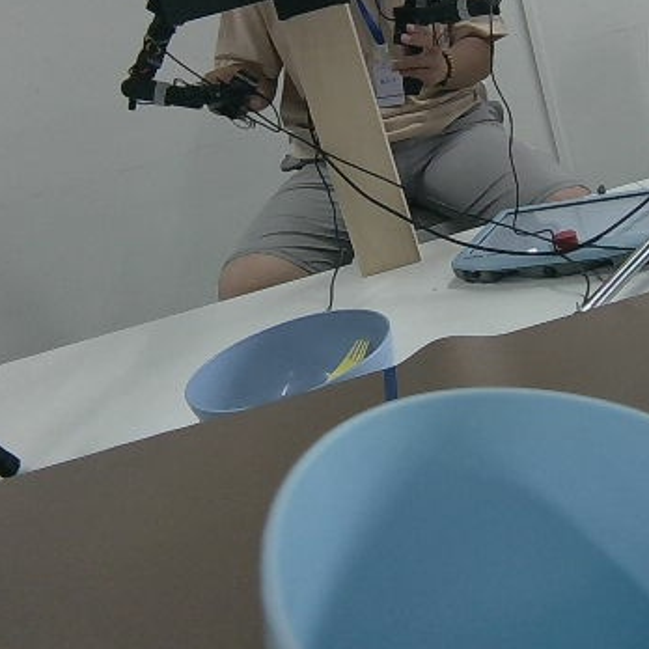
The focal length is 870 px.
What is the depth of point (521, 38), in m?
2.53
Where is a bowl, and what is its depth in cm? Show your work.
Location: (286, 360)
Endpoints: (184, 389), (389, 329)
Apparent span = √((389 − 184)² + (389 − 329)²) = 214 px
Physical span ≈ 19.5 cm
Distance = focal length × physical span ÷ apparent span = 870 × 19.5 ÷ 214 = 79.3 cm
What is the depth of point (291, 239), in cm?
148.2
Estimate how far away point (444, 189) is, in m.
1.57
